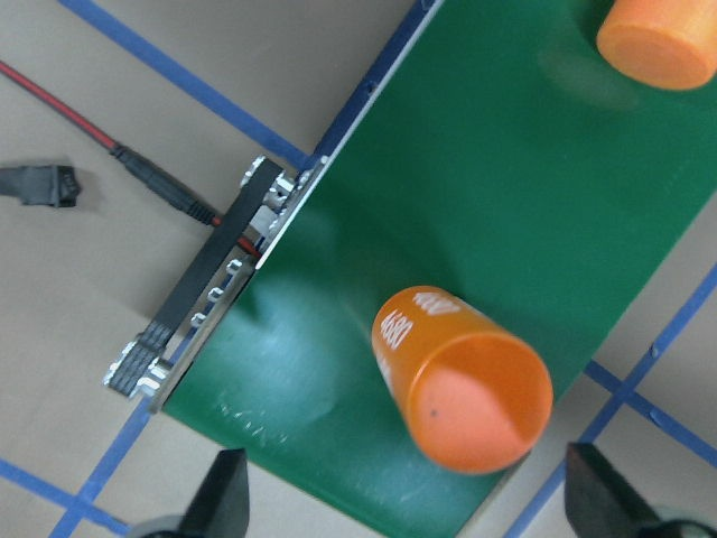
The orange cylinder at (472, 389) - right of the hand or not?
Yep.
